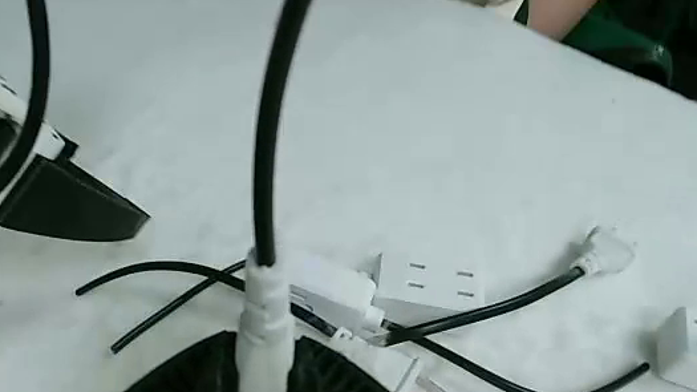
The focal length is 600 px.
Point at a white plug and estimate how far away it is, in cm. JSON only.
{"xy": [683, 336], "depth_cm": 25.1}
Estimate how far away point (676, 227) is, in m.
0.317
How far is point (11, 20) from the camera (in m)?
0.465
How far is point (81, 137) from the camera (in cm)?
37.6
